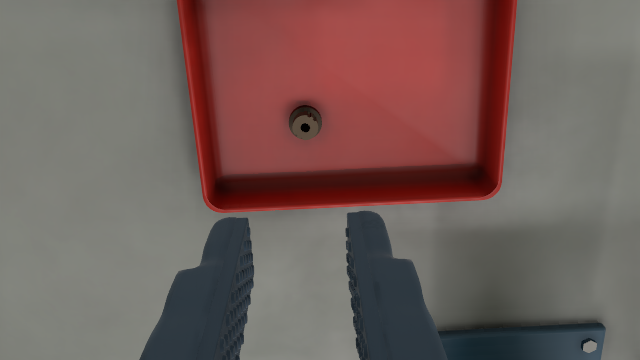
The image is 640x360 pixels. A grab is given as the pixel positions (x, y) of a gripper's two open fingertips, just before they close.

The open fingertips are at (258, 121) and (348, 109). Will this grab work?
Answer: Yes

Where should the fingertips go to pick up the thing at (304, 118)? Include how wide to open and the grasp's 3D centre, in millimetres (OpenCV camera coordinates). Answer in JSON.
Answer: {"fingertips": [[269, 118], [340, 121]], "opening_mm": 39, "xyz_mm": [-8, -33, 295]}

